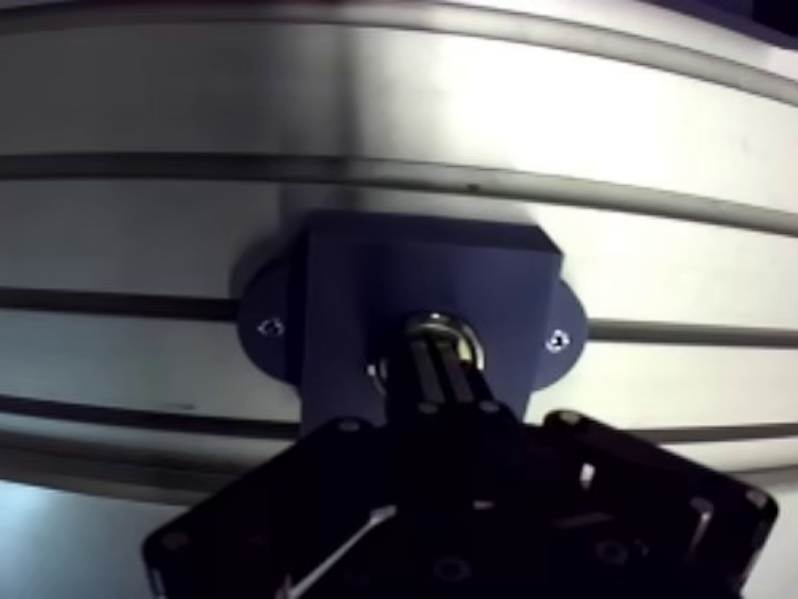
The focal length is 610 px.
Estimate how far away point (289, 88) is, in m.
0.172
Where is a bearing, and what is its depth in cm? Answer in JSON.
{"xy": [442, 330], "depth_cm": 17.5}
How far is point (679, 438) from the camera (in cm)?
23.0
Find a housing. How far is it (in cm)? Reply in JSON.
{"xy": [351, 279], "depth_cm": 17.3}
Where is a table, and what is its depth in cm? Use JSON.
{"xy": [48, 223], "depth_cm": 19.3}
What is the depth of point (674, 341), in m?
0.208
